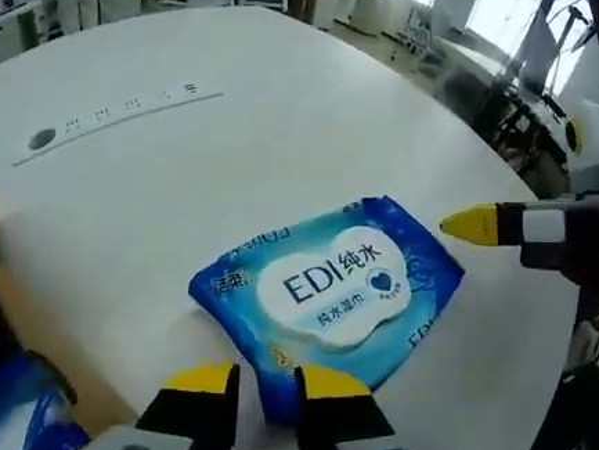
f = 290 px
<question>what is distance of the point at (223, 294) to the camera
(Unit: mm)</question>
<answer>158 mm.</answer>
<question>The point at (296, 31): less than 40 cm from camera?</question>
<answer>No.</answer>
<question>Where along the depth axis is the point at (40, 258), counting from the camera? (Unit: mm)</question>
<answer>About 168 mm.</answer>
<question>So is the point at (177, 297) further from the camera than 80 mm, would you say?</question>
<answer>Yes.</answer>
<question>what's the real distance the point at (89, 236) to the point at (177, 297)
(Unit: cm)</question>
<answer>approx 9.7 cm</answer>
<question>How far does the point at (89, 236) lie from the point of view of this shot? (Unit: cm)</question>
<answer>Roughly 19.3 cm.</answer>
